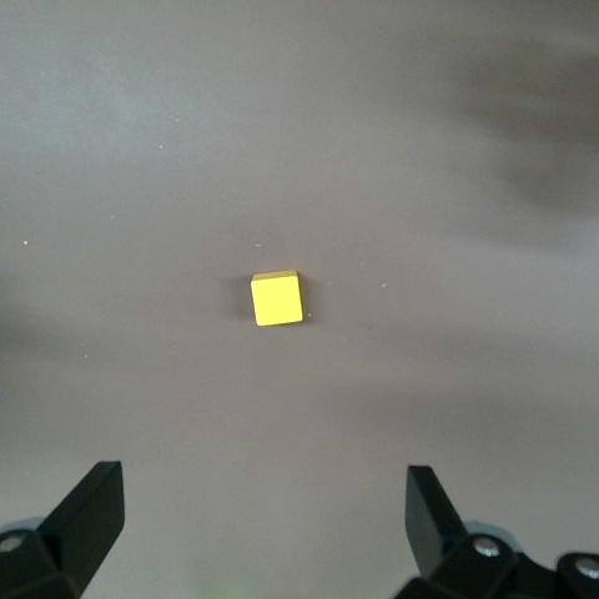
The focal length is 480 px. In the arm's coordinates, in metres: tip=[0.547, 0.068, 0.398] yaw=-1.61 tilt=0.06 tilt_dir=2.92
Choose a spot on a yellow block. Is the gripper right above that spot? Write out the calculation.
Yellow block: at (275, 290)
Where the gripper would land: (291, 300)
Offset right in the image: about -0.016 m
Offset up in the image: about 0.011 m
Image right, in the arm's axes = (cos(yaw), sin(yaw)) = (cos(-1.61), sin(-1.61)) = (-0.039, -0.999)
Image up, in the arm's axes = (-sin(yaw), cos(yaw)) = (0.999, -0.039)
Move = offset right * image right + offset up * image up = -0.016 * (-0.039, -0.999) + 0.011 * (0.999, -0.039) = (0.012, 0.016) m
Goal = tip + move = (0.547, 0.068) + (0.012, 0.016) = (0.559, 0.084) m
Distance to move = sqrt(0.012^2 + 0.016^2) = 0.02000 m
Lined up (within 0.02 m)? 0.02000 >= 0.02, so no
